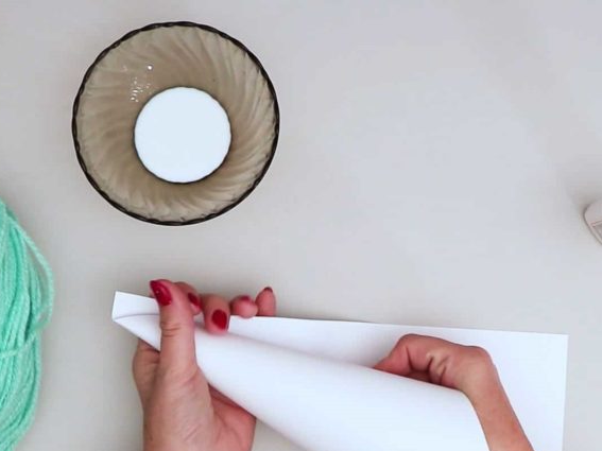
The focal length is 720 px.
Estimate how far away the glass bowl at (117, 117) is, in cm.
67.1
